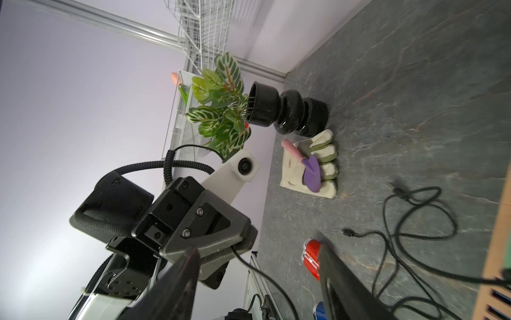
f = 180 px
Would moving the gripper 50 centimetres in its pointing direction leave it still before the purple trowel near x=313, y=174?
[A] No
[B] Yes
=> A
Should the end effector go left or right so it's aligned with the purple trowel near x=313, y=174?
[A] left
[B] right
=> B
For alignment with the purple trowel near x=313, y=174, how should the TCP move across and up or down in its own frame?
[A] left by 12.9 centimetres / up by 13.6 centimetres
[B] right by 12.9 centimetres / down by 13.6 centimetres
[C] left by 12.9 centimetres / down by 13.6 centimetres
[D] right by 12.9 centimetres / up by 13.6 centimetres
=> B
